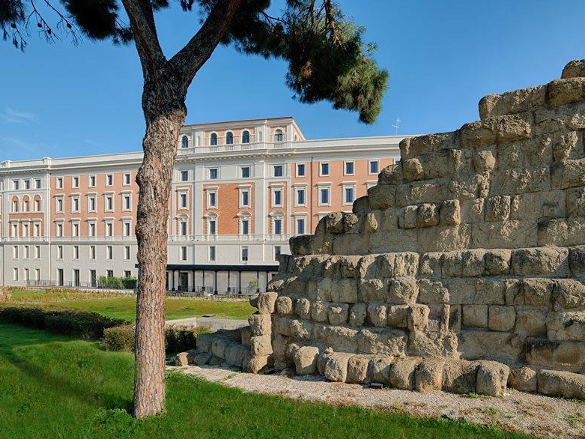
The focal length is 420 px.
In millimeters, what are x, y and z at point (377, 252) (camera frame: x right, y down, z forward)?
(1714, 660, 8581)

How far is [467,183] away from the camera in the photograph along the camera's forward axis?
7747mm

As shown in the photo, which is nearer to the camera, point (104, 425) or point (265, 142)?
point (104, 425)

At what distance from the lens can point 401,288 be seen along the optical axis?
25.1ft

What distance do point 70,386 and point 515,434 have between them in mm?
7156

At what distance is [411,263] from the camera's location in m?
7.84

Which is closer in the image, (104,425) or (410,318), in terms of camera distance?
(104,425)

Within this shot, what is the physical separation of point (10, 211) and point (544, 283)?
6765 centimetres

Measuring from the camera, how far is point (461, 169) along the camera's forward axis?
7883 mm

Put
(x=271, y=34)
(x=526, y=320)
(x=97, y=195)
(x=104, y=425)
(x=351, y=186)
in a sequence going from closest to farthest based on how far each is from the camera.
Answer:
(x=104, y=425), (x=526, y=320), (x=271, y=34), (x=351, y=186), (x=97, y=195)

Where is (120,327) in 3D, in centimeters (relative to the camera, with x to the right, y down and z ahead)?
(-484, 304, 1184)

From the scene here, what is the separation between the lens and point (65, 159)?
56374 millimetres

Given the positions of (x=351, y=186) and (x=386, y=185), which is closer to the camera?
(x=386, y=185)

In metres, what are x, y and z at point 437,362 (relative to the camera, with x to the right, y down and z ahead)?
(2.38, 2.34, 6.94)

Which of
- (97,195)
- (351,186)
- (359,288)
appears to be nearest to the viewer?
(359,288)

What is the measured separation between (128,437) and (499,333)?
5739 millimetres

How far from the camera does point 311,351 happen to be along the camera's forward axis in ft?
27.0

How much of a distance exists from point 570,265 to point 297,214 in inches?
1580

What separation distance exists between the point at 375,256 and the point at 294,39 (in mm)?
6111

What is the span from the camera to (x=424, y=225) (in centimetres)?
805

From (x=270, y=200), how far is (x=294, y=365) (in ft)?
129

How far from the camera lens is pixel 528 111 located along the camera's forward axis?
7.37 m

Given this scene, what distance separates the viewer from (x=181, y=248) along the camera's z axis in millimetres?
50013
